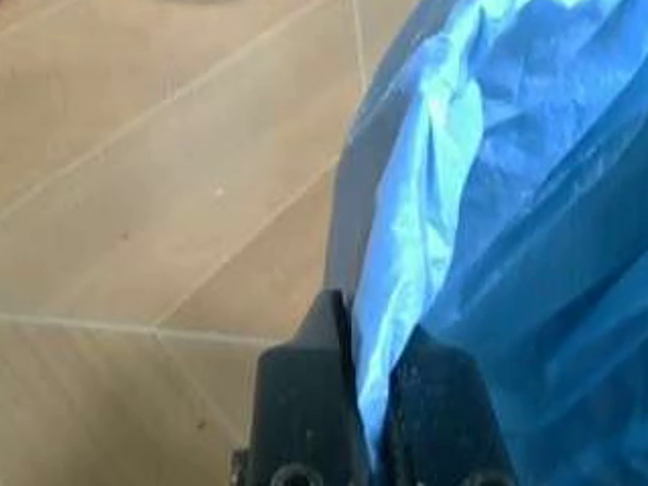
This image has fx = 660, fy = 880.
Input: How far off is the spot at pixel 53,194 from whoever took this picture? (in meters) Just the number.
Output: 0.570
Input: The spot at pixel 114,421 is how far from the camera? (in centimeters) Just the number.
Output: 48.4
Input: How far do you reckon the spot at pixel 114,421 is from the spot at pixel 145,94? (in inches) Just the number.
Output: 10.6
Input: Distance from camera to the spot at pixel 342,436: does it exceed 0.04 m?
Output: yes
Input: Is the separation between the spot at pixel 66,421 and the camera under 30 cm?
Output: no
